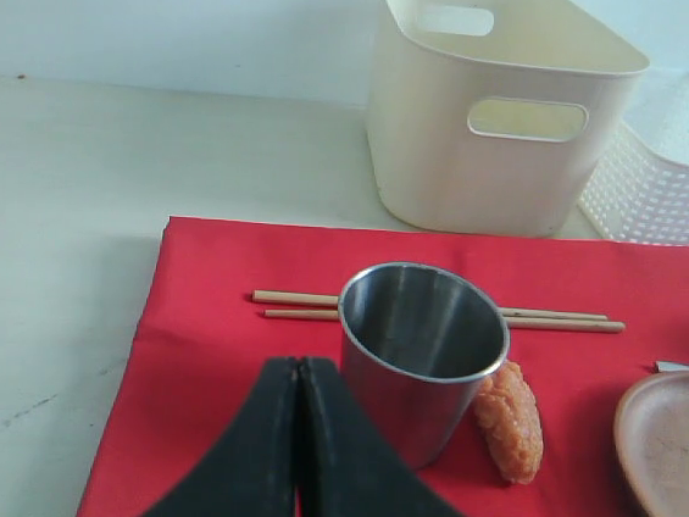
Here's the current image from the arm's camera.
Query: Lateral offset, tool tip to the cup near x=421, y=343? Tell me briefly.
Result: My estimate is 64 mm right.
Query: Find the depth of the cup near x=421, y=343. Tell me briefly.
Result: 319 mm from the camera.
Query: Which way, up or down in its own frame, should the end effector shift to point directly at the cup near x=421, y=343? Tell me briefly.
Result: Move down.
